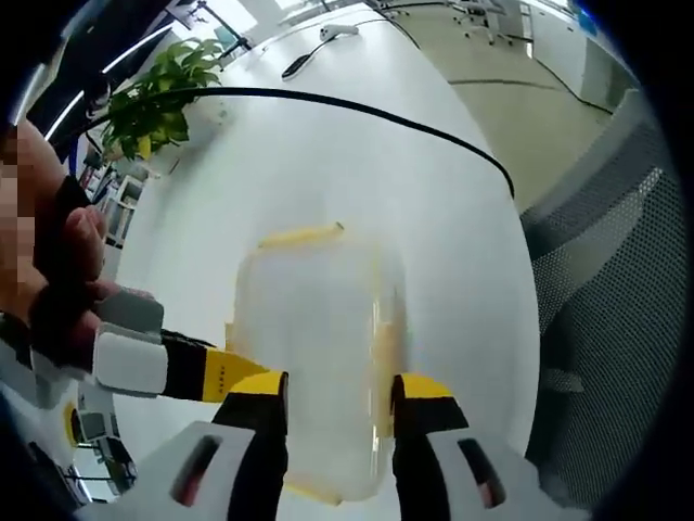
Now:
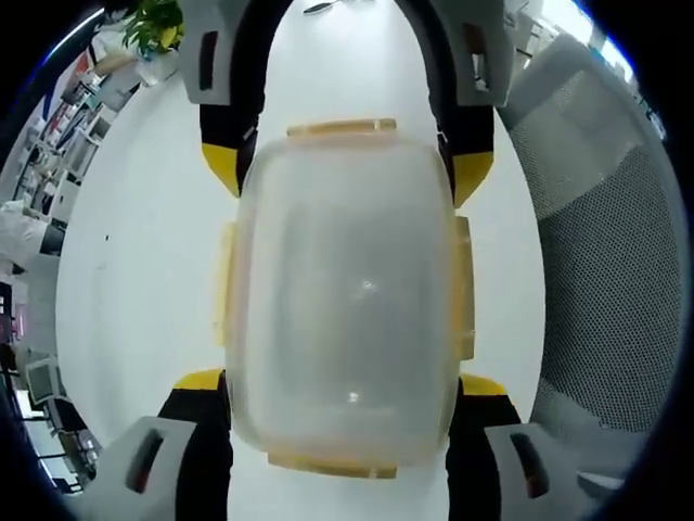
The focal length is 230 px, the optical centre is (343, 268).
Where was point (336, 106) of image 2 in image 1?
[317, 304]
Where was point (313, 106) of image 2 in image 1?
[294, 301]
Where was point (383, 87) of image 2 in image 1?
[371, 257]
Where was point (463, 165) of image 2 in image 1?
moved
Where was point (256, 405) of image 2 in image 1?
out of view
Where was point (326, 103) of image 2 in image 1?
[307, 296]
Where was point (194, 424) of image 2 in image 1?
on the gripper
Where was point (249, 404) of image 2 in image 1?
out of view
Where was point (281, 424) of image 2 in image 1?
out of view
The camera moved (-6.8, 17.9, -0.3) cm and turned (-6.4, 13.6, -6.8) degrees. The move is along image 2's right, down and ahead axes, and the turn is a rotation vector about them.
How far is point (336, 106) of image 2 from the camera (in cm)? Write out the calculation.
Same point in image 1: (317, 304)
Lens distortion: too large to triangulate
Estimated depth ~ 20.4 cm
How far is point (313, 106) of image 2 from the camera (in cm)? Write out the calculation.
Same point in image 1: (294, 301)
Lens distortion: too large to triangulate
Estimated depth ~ 20.9 cm
